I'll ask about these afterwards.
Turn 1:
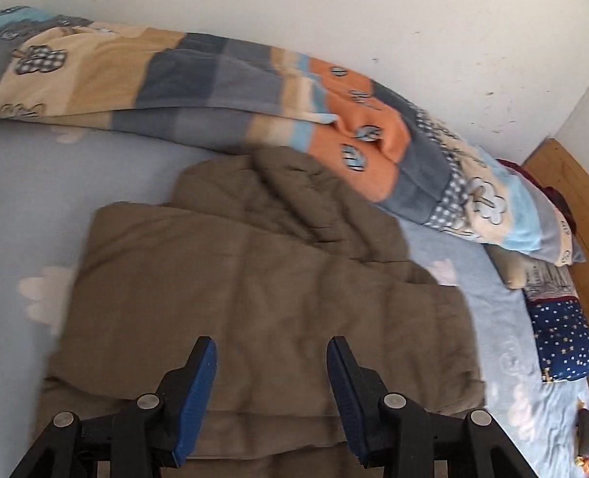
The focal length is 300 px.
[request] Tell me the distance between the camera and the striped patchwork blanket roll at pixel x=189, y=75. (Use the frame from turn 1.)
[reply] The distance from the camera to the striped patchwork blanket roll at pixel x=189, y=75 comes out to 39.0 cm.
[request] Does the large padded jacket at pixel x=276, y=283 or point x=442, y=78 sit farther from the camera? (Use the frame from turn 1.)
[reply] Of the large padded jacket at pixel x=276, y=283 and point x=442, y=78, the one with the larger depth is point x=442, y=78.
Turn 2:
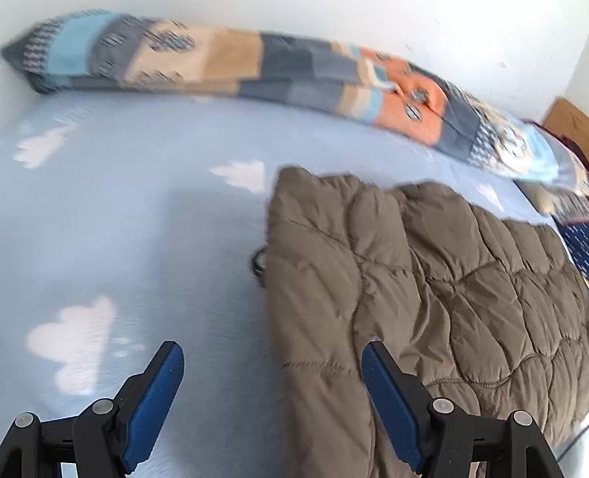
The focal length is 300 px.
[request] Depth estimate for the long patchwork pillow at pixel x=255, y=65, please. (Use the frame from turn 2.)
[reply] Looking through the camera, the long patchwork pillow at pixel x=255, y=65 is about 53.7 cm away.
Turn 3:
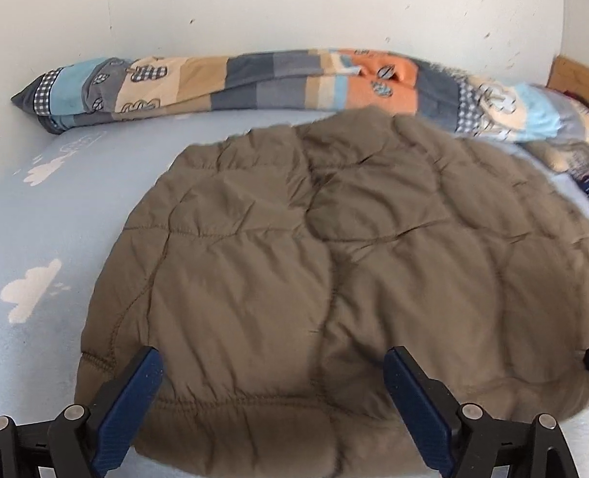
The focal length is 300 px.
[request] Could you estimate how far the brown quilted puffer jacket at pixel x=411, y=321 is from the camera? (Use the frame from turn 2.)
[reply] The distance from the camera to the brown quilted puffer jacket at pixel x=411, y=321 comes out to 18.6 cm.
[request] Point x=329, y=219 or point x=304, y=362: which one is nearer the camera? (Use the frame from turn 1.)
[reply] Of point x=329, y=219 and point x=304, y=362, the one in front from the camera's view is point x=304, y=362.
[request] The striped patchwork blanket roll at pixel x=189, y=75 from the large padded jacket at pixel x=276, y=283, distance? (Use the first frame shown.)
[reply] Taking depth into account, the striped patchwork blanket roll at pixel x=189, y=75 and the large padded jacket at pixel x=276, y=283 are 35.7 cm apart.
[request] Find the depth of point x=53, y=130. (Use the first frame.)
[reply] The depth of point x=53, y=130 is 35.5 cm.
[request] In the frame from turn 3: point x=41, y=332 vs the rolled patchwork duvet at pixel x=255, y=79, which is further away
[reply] Ranking point x=41, y=332 and the rolled patchwork duvet at pixel x=255, y=79 by depth, the farther comes out as the rolled patchwork duvet at pixel x=255, y=79.
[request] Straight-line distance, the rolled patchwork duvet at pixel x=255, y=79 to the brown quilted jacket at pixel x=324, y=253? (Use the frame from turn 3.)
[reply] The direct distance between the rolled patchwork duvet at pixel x=255, y=79 and the brown quilted jacket at pixel x=324, y=253 works out to 60.2 cm.
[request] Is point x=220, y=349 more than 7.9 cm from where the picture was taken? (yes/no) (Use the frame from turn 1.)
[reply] yes
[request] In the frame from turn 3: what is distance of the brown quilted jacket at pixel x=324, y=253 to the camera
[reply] In camera coordinates, the brown quilted jacket at pixel x=324, y=253 has a depth of 15.5 cm.
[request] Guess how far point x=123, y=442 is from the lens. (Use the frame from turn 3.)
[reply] Seen from the camera, point x=123, y=442 lies at a depth of 6.2 cm.
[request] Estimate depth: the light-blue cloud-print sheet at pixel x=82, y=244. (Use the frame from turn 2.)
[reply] Along the camera's viewing axis, the light-blue cloud-print sheet at pixel x=82, y=244 is 25.9 cm out.
